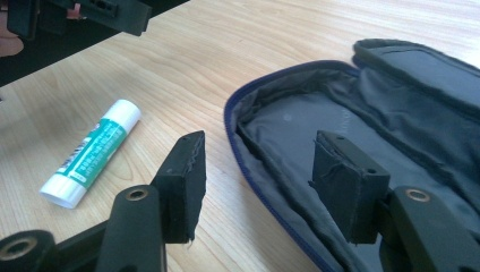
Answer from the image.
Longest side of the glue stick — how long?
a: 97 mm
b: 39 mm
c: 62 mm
a: 97 mm
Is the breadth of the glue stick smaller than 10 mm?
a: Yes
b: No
b: No
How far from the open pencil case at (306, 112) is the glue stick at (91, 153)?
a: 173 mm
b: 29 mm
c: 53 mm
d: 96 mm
a: 173 mm
